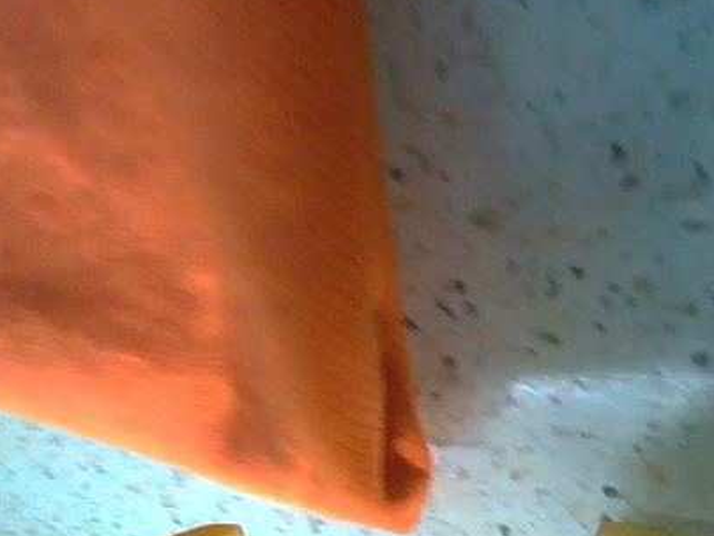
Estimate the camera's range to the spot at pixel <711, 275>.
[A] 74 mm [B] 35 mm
A
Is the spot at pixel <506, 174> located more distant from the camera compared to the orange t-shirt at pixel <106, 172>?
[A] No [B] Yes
A
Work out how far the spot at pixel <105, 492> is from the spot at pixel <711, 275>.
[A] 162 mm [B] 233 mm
A
